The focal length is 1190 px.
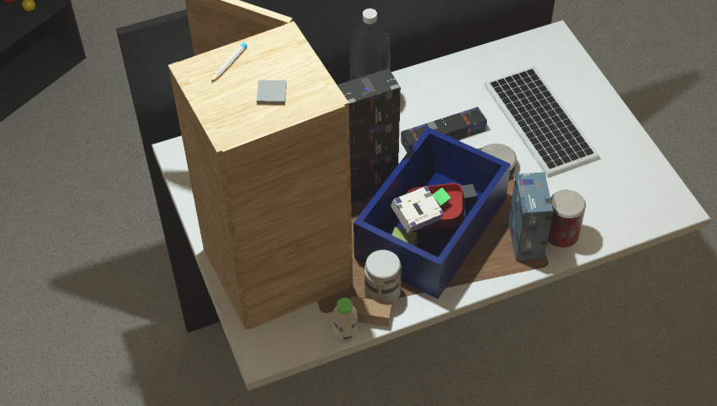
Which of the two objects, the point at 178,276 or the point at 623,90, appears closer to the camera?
the point at 178,276

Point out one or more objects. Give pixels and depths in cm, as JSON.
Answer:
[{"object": "keyboard", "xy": [541, 121], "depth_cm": 267.9}, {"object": "box", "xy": [417, 209], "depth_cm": 240.1}]

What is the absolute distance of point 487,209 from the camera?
2.454 m

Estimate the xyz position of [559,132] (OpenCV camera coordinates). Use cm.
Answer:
(45.0, -15.8, 265.8)

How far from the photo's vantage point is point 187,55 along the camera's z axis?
259.8 cm

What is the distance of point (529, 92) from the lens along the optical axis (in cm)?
273.3

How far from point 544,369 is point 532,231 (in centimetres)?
103.9

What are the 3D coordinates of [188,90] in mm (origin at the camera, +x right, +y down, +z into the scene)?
(-290, -191, 2019)

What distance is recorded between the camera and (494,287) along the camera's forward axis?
7.954ft

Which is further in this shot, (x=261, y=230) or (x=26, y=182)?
(x=26, y=182)

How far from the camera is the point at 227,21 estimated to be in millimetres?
2197

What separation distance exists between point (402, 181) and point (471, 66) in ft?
1.495

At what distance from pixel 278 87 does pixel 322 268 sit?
45.7 cm

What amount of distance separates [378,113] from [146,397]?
1.317 metres

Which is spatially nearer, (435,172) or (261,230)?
(261,230)

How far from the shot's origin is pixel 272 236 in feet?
7.124

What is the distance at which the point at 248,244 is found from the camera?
2155mm

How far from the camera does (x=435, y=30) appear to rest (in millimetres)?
2853
